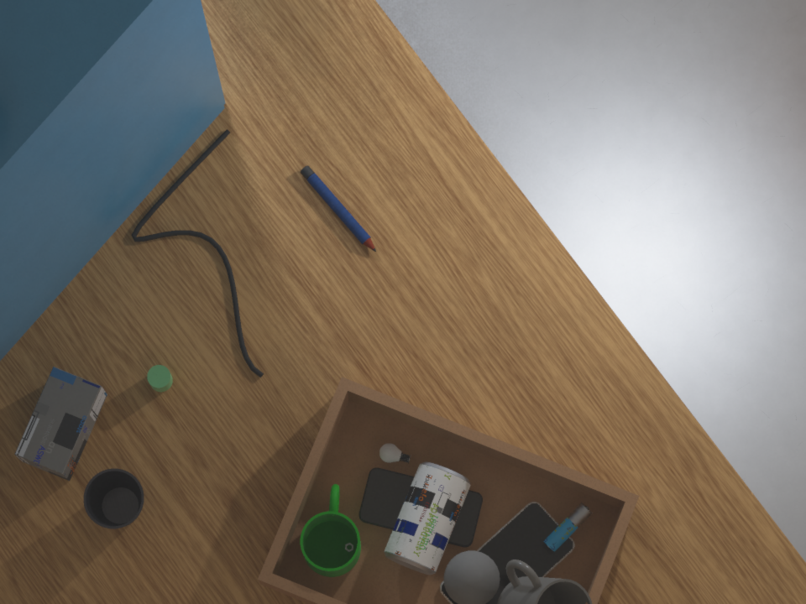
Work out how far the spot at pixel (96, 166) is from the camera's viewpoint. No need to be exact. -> 287 cm
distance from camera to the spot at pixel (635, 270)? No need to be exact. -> 389 cm
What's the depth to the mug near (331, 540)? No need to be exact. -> 307 cm
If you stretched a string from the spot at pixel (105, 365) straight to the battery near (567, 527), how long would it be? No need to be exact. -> 60 cm
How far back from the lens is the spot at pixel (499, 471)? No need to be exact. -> 309 cm
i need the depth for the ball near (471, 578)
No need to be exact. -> 299 cm
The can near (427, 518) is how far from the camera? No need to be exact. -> 301 cm
